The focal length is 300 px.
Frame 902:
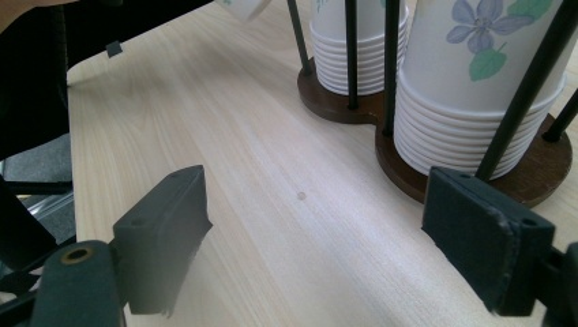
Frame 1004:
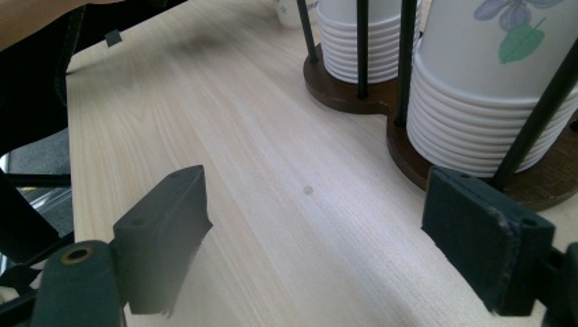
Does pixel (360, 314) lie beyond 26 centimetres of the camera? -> No.
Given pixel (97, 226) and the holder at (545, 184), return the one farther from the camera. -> pixel (97, 226)
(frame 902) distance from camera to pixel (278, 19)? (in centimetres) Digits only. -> 37.9
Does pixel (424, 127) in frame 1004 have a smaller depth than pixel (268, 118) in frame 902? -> Yes.
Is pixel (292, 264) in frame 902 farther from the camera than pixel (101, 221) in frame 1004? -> No.
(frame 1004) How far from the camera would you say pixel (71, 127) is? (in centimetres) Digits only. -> 29.8
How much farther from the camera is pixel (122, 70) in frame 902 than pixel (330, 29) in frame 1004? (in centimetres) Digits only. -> 18.2
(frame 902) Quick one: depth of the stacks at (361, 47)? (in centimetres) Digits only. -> 20.1
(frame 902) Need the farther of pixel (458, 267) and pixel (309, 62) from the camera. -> pixel (309, 62)
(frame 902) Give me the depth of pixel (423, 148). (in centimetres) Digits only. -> 16.2
